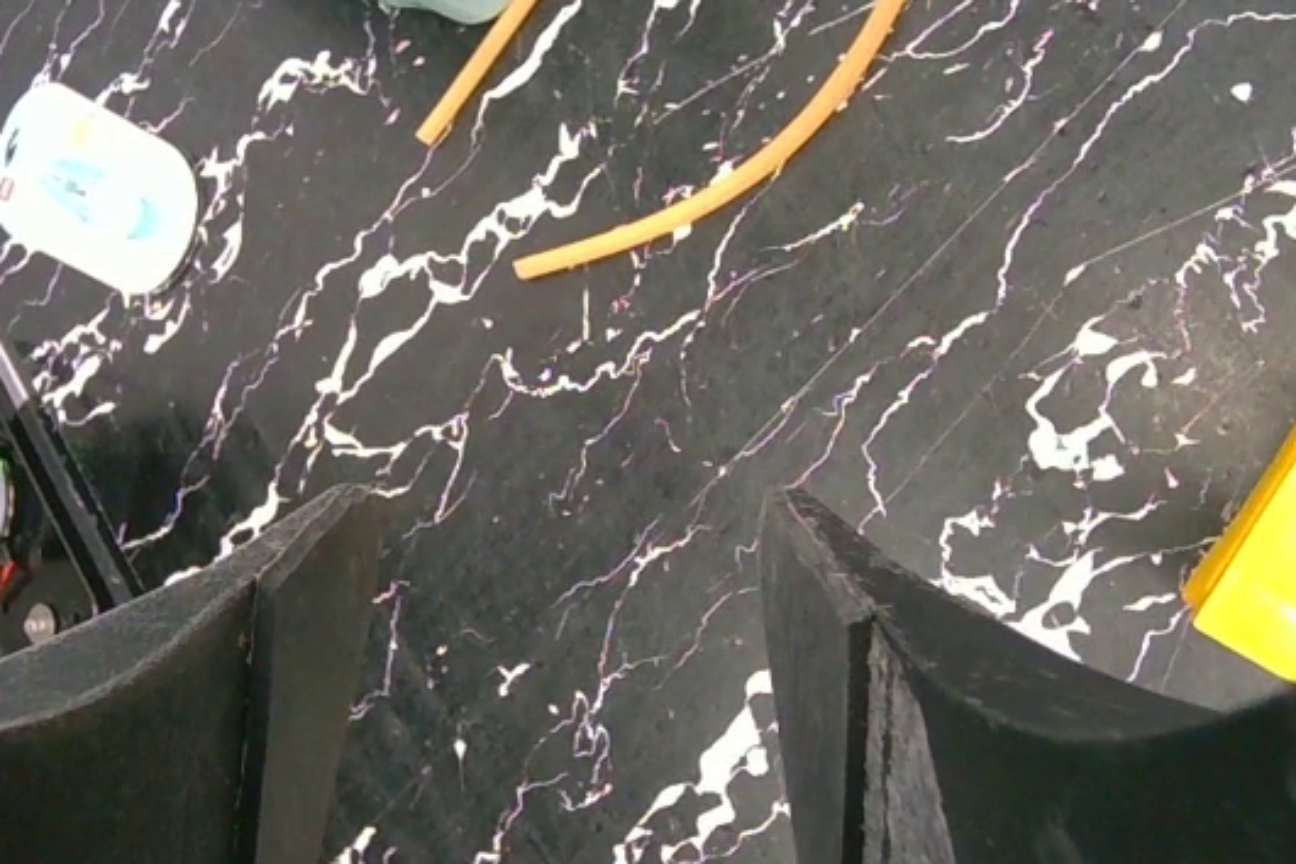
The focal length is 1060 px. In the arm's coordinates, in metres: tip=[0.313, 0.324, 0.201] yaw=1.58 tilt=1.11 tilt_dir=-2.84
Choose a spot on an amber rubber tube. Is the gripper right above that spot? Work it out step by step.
Amber rubber tube: pixel (430, 135)
Spot straight below the gripper: (902, 529)
Error right in the picture ≈ -0.169 m
Error up in the picture ≈ 0.151 m
Picture right, in the arm's axes = (cos(yaw), sin(yaw)) = (cos(1.58), sin(1.58)) = (-0.009, 1.000)
Picture up, in the arm's axes = (-sin(yaw), cos(yaw)) = (-1.000, -0.009)
Move = error right · picture right + error up · picture up = -0.169 · (-0.009, 1.000) + 0.151 · (-1.000, -0.009) = (-0.149, -0.170) m
Target = tip + move = (0.313, 0.324) + (-0.149, -0.170) = (0.164, 0.154) m
Distance to move = √((-0.149)² + (-0.170)²) = 0.226 m
Lined up (within 0.02 m)? 0.226 ≥ 0.02, so no
